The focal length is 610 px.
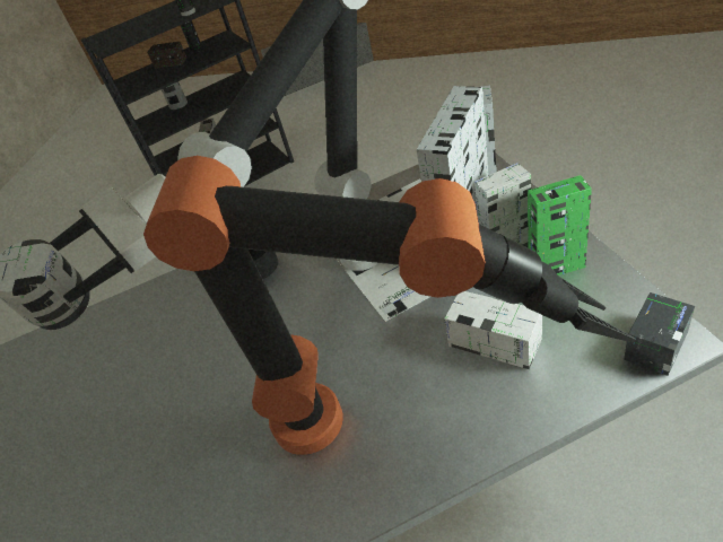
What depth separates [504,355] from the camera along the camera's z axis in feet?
3.26

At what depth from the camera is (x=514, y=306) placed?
3.255 ft

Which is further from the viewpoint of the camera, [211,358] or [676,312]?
[211,358]

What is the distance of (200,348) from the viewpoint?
1.17 metres

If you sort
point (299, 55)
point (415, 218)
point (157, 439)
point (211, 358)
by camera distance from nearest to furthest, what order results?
point (415, 218) < point (299, 55) < point (157, 439) < point (211, 358)

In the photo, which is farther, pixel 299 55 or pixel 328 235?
pixel 299 55

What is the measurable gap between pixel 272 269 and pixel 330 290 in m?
0.15

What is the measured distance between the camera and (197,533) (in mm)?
909

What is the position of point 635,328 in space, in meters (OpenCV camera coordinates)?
(0.418, 0.087, 0.928)

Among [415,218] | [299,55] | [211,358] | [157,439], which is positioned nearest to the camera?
[415,218]

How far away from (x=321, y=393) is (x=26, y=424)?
57.4 centimetres

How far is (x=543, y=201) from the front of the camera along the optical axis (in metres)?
0.99

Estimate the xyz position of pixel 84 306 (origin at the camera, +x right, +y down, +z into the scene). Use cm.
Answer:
(-37.4, 4.8, 82.1)

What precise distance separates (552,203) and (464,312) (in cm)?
22.8

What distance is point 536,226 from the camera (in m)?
1.03

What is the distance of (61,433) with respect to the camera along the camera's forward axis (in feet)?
3.59

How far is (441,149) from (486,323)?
11.26 inches

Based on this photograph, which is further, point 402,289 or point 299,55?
point 402,289

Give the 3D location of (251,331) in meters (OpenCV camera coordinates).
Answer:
(-0.142, 0.078, 0.785)

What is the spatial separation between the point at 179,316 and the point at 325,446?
46.3 centimetres

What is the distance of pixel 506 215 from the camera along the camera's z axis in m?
1.11

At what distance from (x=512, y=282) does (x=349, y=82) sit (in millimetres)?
494

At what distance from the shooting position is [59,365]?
1.22m
